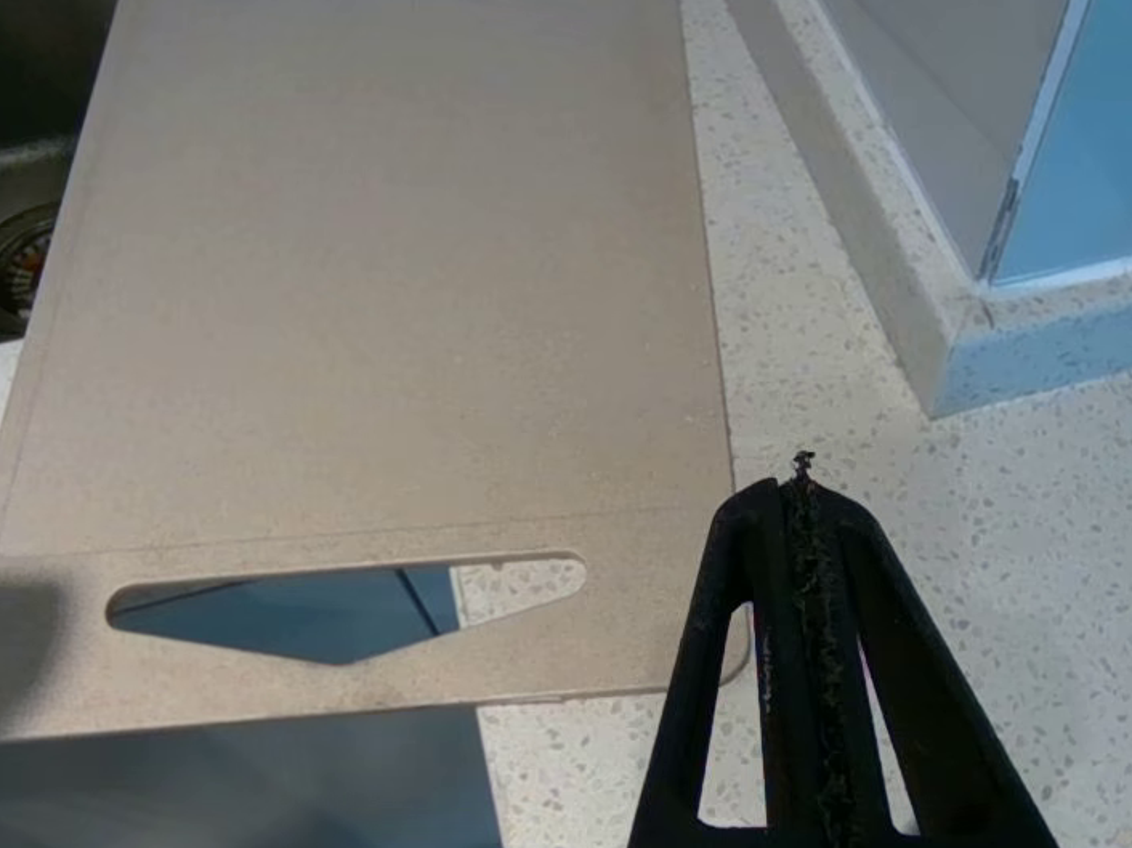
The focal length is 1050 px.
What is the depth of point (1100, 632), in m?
0.328
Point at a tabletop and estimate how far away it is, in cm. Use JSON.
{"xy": [1103, 643], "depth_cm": 32.6}
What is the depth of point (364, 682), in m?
0.317
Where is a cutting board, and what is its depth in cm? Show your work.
Pixel: (387, 278)
Endpoints: (20, 358), (719, 358)
Size in the image = 719 − 20 = 699 px
Actual size ≈ 26.2 cm
Distance from the camera = focal length × actual size ÷ size in the image = 1050 × 26.2 ÷ 699 = 39.4 cm
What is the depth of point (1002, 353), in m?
0.342
